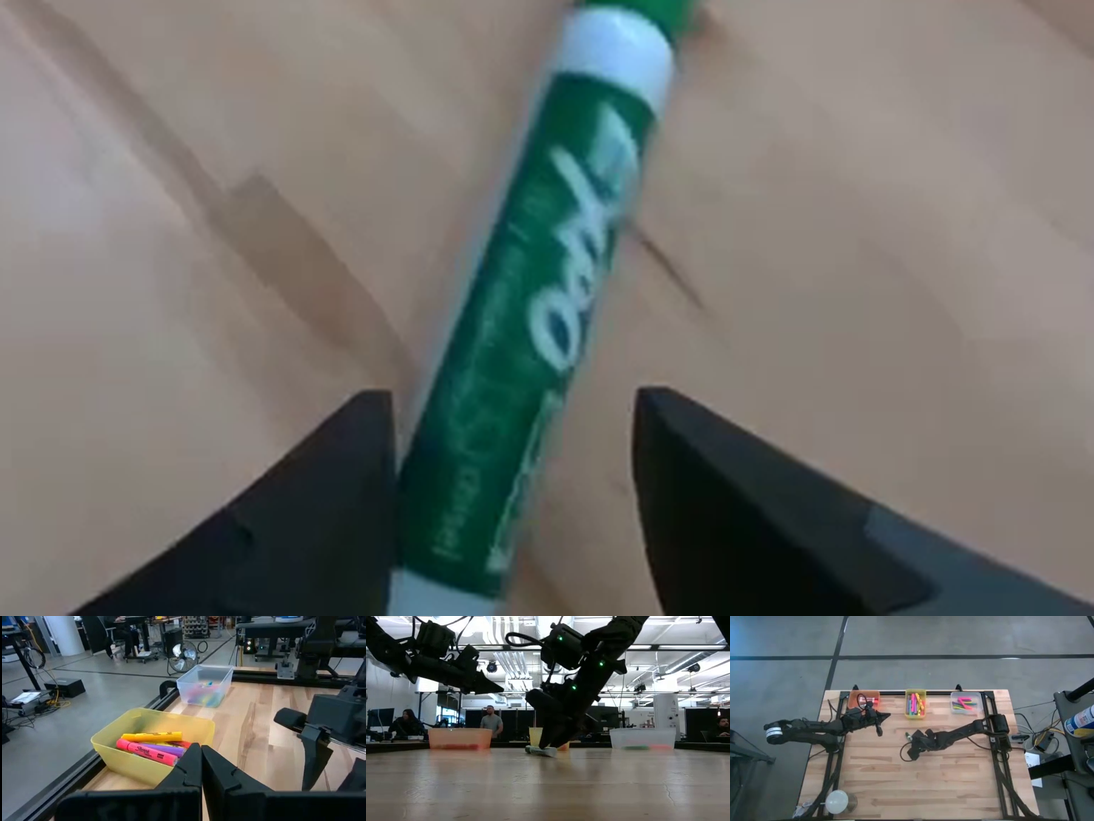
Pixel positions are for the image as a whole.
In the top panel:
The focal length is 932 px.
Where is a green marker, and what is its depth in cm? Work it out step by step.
Position in the image: (529, 356)
Edges: (467, 277), (592, 317)
Size in pixels = sqrt((592 - 467)^2 + (317 - 277)^2) = 131 px
Real size: about 1.6 cm
Depth = focal length * real size / size in pixels = 932 * 1.6 / 131 = 11.4 cm
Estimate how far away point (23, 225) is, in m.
0.141
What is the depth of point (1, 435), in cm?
13.2
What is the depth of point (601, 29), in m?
0.119
